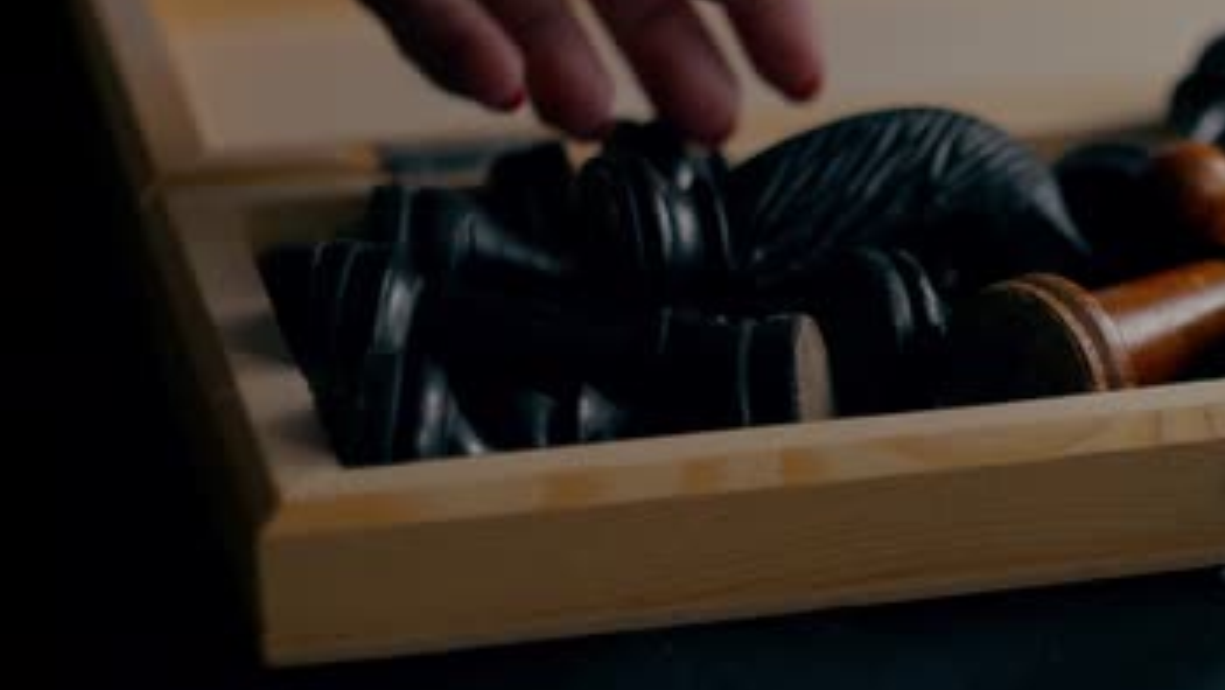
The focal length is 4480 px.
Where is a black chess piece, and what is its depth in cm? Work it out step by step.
Location: (645, 359)
Edges: (428, 323), (831, 387)
Apparent span = √((831 - 428)² + (387 - 323)²) = 408 px
Physical span ≈ 6.4 cm
Depth = focal length × physical span / apparent span = 4480 × 6.4 / 408 = 70.3 cm
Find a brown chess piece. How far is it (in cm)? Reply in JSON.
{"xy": [1114, 323], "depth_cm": 71.1}
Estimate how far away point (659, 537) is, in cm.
66.9
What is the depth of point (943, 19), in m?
0.976
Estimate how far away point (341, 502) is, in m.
0.659
